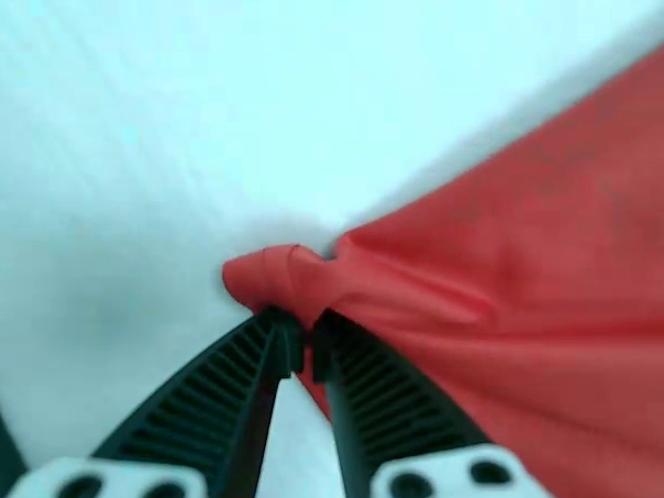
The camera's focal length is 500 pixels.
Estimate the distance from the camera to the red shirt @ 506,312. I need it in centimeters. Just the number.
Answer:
13.8
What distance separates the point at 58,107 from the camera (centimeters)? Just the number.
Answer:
10.8
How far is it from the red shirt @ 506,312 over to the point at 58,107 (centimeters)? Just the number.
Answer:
12.2
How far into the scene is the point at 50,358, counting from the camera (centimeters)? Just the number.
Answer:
13.8
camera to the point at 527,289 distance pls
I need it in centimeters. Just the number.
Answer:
13.6
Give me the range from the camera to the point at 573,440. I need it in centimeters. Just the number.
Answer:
15.7
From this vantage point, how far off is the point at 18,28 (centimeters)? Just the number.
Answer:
10.1
